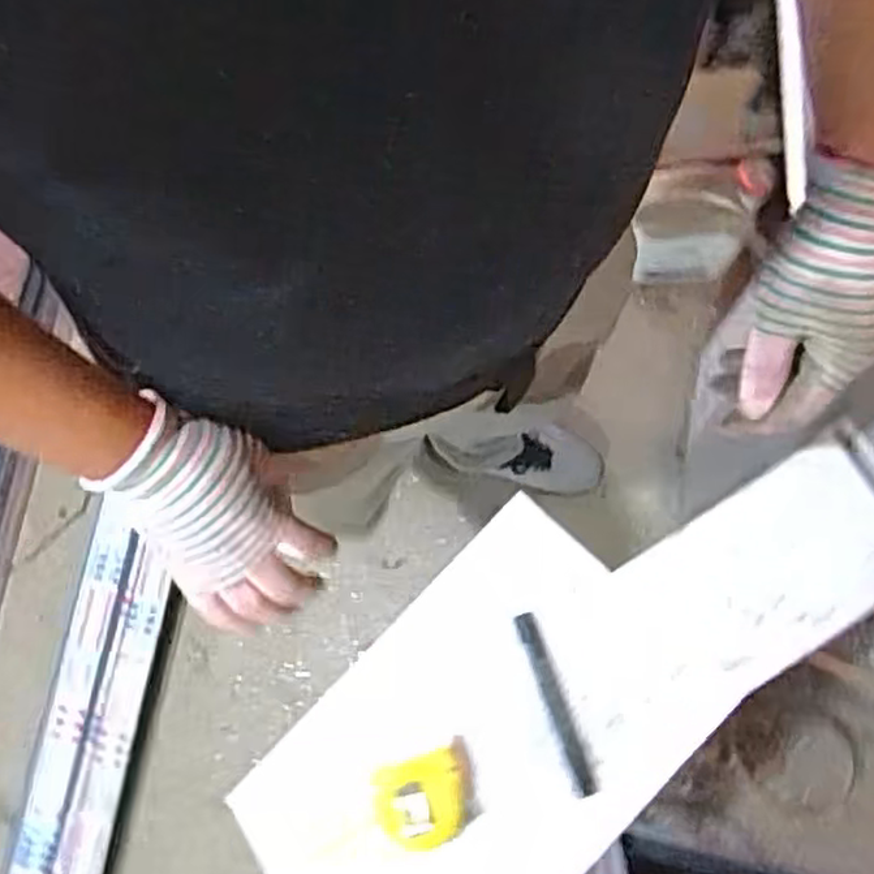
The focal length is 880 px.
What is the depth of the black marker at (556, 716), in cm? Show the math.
Edge pixels: (521, 613), (591, 795)
True size across the view: about 13.2 cm
Size in the image = sqrt((591 - 521)^2 + (795 - 613)^2) = 195 px
Depth = focal length * true size / size in the image = 880 * 13.2 / 195 = 59.6 cm
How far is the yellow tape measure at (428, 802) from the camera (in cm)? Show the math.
Edge pixels: (425, 750), (425, 852)
True size across the view: about 6.6 cm
Size in the image = 852 - 750 = 102 px
Depth = focal length * true size / size in the image = 880 * 6.6 / 102 = 56.9 cm
